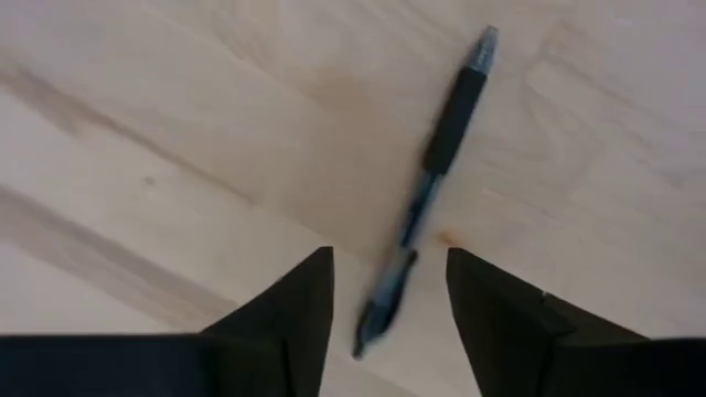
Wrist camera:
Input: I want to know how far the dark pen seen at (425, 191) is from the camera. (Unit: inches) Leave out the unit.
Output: 6.4
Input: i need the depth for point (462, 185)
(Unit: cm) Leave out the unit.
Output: 16.2
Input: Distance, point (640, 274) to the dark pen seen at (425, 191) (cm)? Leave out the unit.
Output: 11.6
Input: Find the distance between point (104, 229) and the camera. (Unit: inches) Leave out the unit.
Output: 6.6
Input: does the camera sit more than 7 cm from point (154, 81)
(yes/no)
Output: yes
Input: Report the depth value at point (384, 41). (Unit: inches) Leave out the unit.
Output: 5.7
